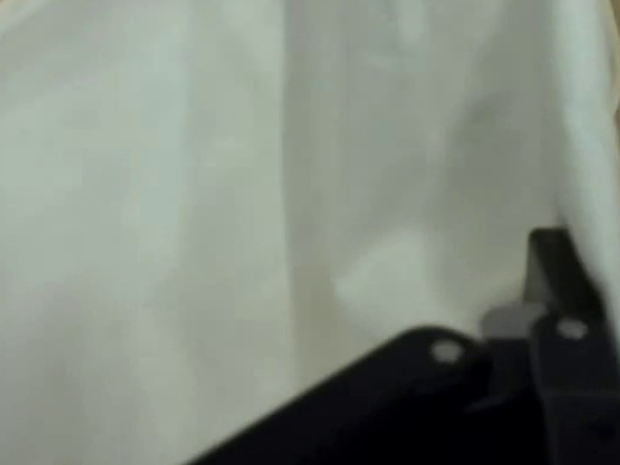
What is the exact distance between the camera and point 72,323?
0.230 metres

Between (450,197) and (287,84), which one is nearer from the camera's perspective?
(450,197)

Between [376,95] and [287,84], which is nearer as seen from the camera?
[376,95]

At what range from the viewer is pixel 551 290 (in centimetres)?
14.1

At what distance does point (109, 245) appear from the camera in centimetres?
23.2

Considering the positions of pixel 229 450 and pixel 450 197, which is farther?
pixel 450 197

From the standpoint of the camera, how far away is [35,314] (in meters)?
0.230

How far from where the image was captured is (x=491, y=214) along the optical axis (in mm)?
188

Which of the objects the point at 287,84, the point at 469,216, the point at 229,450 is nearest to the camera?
the point at 229,450

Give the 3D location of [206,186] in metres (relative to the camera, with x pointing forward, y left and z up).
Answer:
(0.231, 0.026, 0.012)

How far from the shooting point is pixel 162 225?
9.13 inches

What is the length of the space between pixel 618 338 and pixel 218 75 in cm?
13.9

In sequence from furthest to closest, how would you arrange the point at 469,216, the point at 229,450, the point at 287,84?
1. the point at 287,84
2. the point at 469,216
3. the point at 229,450

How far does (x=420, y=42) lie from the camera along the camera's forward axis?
0.195m

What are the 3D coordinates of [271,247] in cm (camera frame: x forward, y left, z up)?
(22.5, 0.9, -0.4)

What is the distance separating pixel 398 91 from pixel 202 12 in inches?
2.55

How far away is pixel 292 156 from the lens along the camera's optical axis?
0.223 meters

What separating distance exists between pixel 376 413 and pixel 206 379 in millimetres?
126

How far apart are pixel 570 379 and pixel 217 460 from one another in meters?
0.044

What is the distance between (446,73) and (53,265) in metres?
0.111

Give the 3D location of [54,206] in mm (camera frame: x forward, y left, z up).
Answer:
(233, 64, 7)

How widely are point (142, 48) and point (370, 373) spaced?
0.148 metres

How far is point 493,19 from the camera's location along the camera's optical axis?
0.186m
